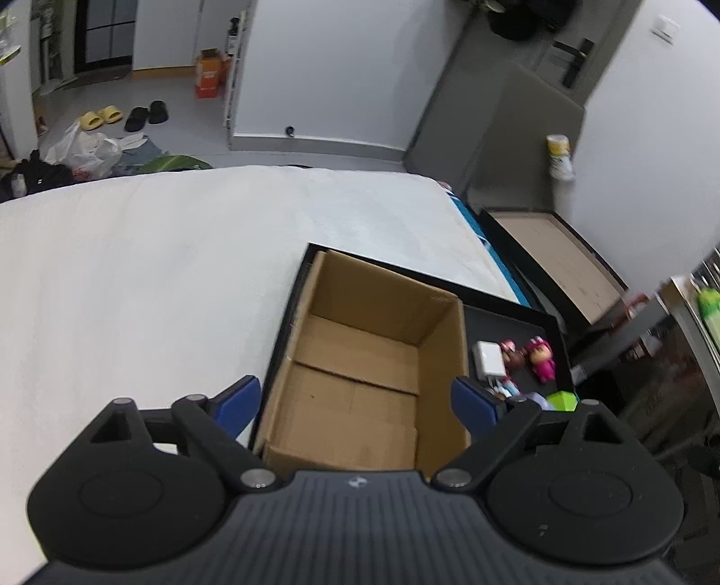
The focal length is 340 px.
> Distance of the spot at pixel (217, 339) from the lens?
329 millimetres
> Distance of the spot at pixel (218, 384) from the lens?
300 millimetres
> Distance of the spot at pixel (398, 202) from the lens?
581 millimetres
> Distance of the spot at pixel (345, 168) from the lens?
1484 millimetres
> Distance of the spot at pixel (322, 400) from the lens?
314 millimetres
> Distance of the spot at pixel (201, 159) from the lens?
1224 millimetres
